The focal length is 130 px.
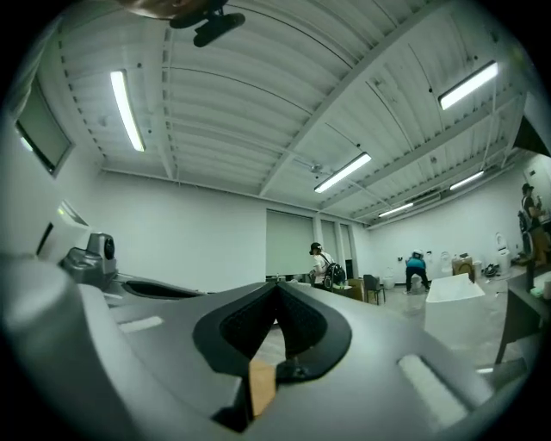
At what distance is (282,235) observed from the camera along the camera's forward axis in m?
3.219

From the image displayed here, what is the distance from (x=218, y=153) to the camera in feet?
6.367

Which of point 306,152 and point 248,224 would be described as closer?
point 306,152

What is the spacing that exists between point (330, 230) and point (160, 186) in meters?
4.714

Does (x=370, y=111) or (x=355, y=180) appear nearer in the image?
(x=370, y=111)

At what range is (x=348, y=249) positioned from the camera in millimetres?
4177

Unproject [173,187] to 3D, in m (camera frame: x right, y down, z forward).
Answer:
(-2.190, -0.667, 2.291)

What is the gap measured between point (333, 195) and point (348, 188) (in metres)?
0.463

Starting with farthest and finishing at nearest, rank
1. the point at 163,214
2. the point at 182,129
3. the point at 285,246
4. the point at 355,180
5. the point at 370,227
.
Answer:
the point at 370,227 → the point at 285,246 → the point at 355,180 → the point at 163,214 → the point at 182,129

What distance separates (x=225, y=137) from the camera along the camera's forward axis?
5.410 ft

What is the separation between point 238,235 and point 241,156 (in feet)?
5.008

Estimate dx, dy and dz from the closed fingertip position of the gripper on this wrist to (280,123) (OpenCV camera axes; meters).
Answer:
(0.048, -1.293, 1.367)

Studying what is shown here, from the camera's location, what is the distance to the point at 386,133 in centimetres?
137.3

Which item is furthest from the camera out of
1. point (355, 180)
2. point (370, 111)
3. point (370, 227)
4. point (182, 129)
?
point (370, 227)

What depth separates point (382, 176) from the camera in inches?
81.72

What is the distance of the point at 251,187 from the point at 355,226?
155.81 inches

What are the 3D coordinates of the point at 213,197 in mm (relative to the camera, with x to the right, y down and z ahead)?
(-1380, -457, 2626)

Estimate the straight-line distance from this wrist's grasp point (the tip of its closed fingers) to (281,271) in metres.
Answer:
3.027

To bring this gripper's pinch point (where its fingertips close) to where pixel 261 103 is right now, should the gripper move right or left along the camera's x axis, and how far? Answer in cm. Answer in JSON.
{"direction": "left", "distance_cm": 17.6}

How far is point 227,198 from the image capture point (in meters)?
2.777

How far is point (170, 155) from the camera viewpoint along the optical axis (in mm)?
1742

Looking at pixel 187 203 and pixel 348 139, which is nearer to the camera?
pixel 348 139

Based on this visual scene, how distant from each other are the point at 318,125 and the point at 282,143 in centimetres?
64.1

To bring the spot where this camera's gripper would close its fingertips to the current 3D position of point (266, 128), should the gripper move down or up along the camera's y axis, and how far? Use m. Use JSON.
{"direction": "up", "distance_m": 1.266}

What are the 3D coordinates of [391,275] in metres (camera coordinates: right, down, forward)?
(4.058, 2.005, 3.529)

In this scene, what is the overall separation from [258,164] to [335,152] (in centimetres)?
132.6

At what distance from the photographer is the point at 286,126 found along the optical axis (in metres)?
1.510
